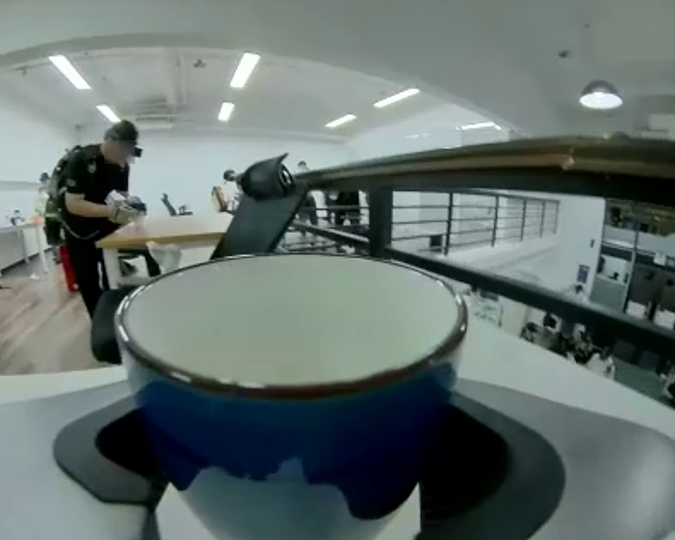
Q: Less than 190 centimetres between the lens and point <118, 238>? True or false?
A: True.
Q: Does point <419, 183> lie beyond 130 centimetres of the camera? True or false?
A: False.
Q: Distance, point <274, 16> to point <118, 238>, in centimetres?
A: About 201.1 centimetres.
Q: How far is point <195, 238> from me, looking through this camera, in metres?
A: About 1.093 metres.
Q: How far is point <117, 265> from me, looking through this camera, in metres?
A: About 0.895 metres.
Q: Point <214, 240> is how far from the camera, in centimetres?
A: About 114.9 centimetres.
